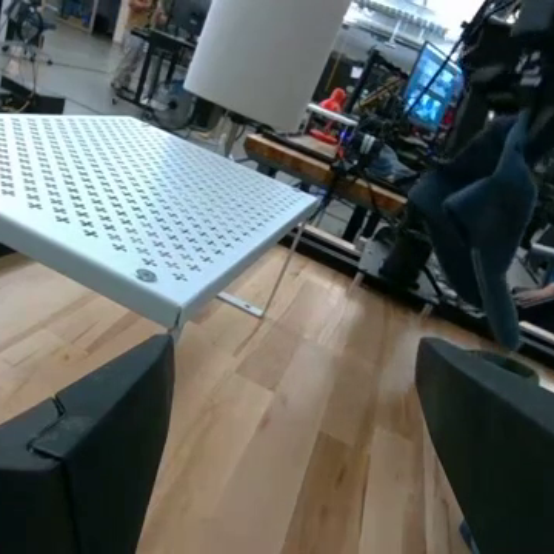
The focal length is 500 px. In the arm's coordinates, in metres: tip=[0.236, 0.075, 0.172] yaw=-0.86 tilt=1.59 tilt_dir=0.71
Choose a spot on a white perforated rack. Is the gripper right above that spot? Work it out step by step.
White perforated rack: at (150, 217)
Going straight down, the gripper lands: below the picture
Gap right in the picture ≈ -0.062 m
Gap up in the picture ≈ 0.184 m
Picture right, in the arm's axes = (cos(yaw), sin(yaw)) = (cos(-0.86), sin(-0.86)) = (0.652, -0.758)
Picture up, in the arm's axes = (-sin(yaw), cos(yaw)) = (0.758, 0.652)
Move = gap right × picture right + gap up × picture up = -0.062 × (0.652, -0.758) + 0.184 × (0.758, 0.652) = (0.099, 0.167) m
Goal = tip + move = (0.236, 0.075) + (0.099, 0.167) = (0.335, 0.242) m
Distance to move = √(0.099² + 0.167²) = 0.194 m
Lined up (within 0.02 m)? 0.194 ≥ 0.02, so no
